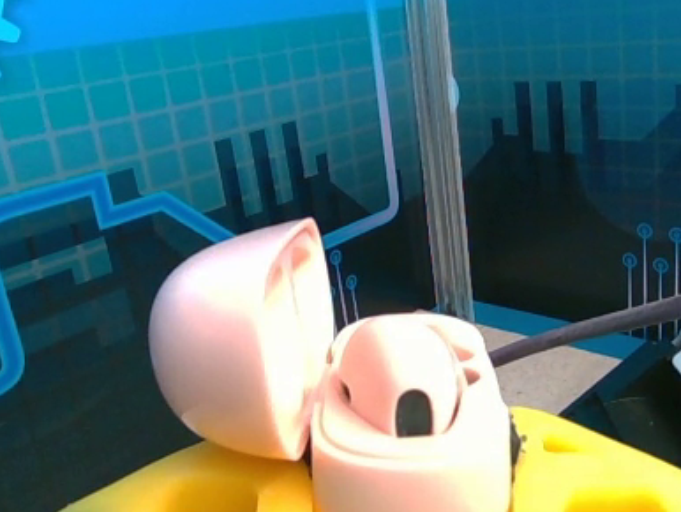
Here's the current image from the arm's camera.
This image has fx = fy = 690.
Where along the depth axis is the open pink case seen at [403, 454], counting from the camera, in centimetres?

6.3 cm.

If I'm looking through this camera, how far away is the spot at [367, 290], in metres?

0.876 m.

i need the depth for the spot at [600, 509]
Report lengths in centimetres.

6.9 cm.

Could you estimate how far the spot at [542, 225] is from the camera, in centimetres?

84.6 cm.

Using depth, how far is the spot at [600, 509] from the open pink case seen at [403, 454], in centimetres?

2.3 cm.

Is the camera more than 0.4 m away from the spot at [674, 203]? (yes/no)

Yes.

